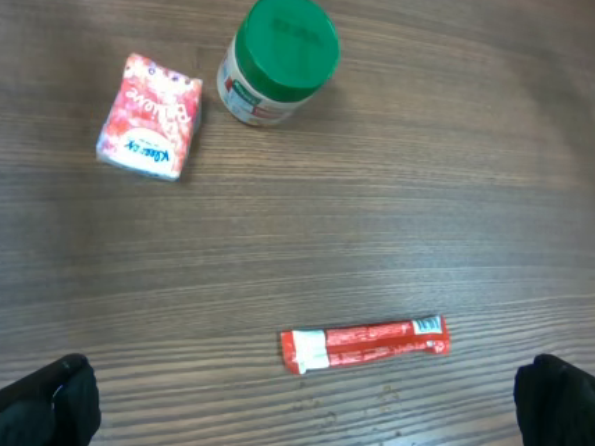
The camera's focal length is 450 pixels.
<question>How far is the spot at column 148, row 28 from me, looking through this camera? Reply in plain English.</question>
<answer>The spot at column 148, row 28 is at a depth of 34 cm.</answer>
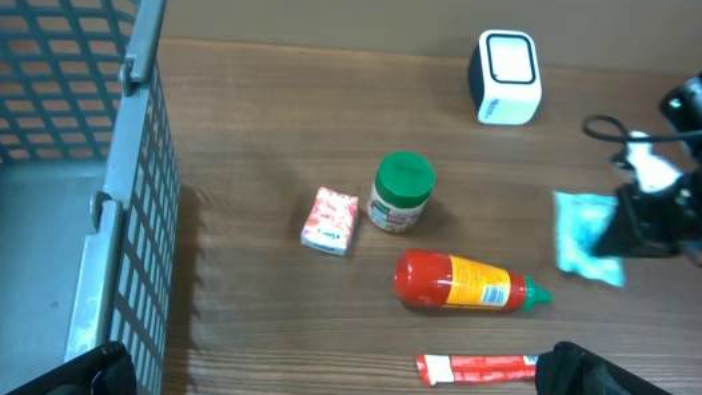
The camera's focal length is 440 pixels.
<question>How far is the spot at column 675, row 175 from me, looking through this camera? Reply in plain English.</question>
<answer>The spot at column 675, row 175 is at a depth of 48 cm.</answer>
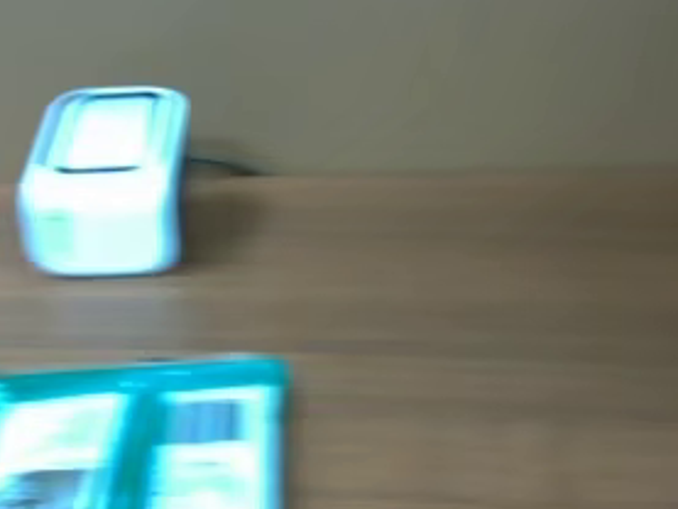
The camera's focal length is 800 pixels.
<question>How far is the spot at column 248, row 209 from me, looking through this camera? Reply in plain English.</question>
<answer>The spot at column 248, row 209 is at a depth of 58 cm.</answer>
